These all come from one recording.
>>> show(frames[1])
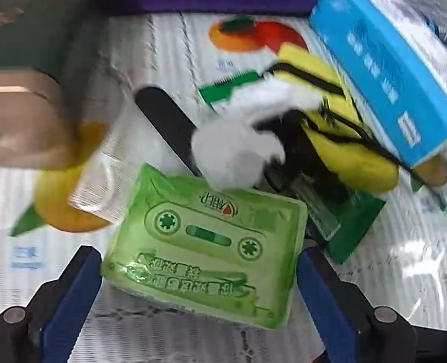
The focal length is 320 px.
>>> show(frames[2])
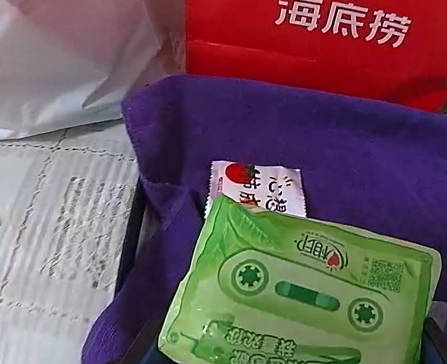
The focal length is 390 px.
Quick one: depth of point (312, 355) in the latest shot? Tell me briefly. Close to 0.088 m.
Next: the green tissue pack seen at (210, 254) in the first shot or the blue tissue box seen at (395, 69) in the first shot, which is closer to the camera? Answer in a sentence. The green tissue pack is in front.
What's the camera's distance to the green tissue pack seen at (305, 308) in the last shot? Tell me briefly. About 0.094 m from the camera.
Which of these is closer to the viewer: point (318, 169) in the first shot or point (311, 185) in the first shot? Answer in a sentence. Point (318, 169) in the first shot is closer.
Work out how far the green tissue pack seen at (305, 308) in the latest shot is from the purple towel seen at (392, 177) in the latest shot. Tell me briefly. Estimated: 0.210 m.
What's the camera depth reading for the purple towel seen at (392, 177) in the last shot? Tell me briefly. 0.271 m.
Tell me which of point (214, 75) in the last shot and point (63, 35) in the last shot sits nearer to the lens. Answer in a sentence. Pretty sure it's point (63, 35) in the last shot.
